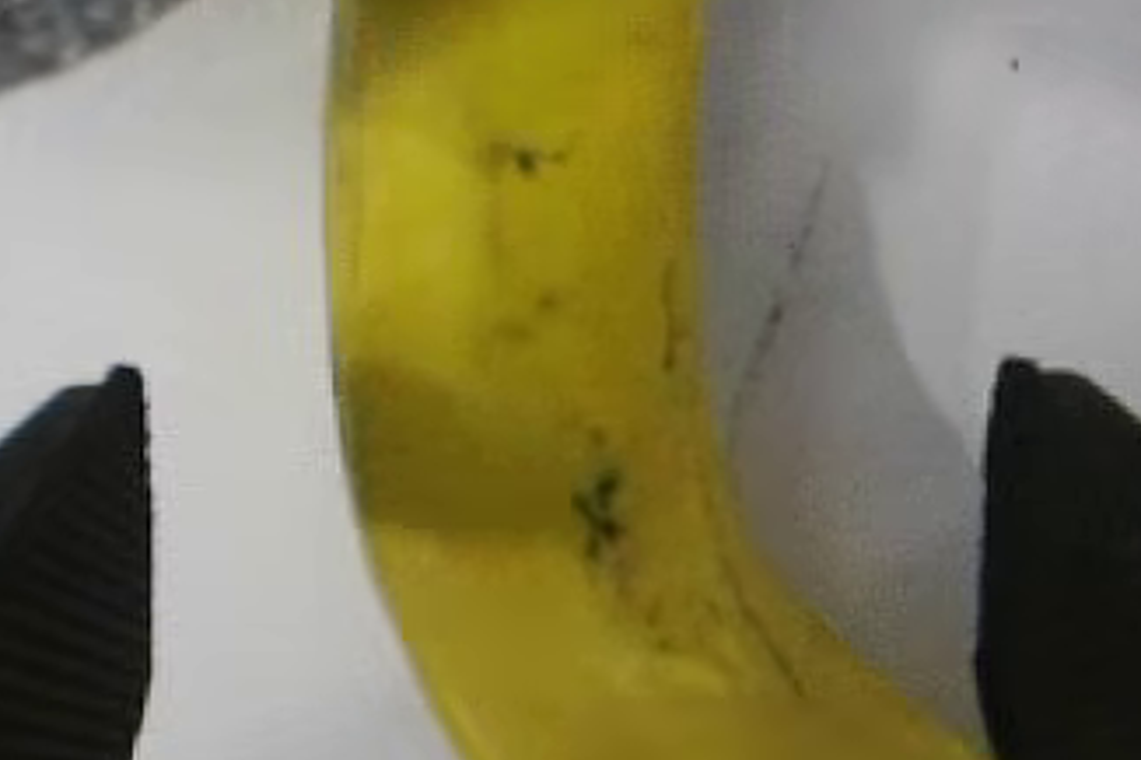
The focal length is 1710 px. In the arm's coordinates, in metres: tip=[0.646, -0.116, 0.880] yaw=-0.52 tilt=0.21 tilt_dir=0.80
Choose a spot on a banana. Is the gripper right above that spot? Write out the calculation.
Banana: at (645, 698)
Going straight down, the gripper lands at: (543, 378)
Error right in the picture ≈ 0.009 m
Error up in the picture ≈ -0.030 m
Picture right, in the arm's axes = (cos(yaw), sin(yaw)) = (cos(-0.52), sin(-0.52)) = (0.868, -0.497)
Picture up, in the arm's axes = (-sin(yaw), cos(yaw)) = (0.497, 0.868)
Move = error right × picture right + error up × picture up = 0.009 × (0.868, -0.497) + (-0.030) × (0.497, 0.868) = (-0.007, -0.031) m
Goal = tip + move = (0.646, -0.116) + (-0.007, -0.031) = (0.639, -0.147) m
Length of the move = √((-0.007)² + (-0.031)²) = 0.032 m
Lined up (within 0.02 m)? 0.032 ≥ 0.02, so no
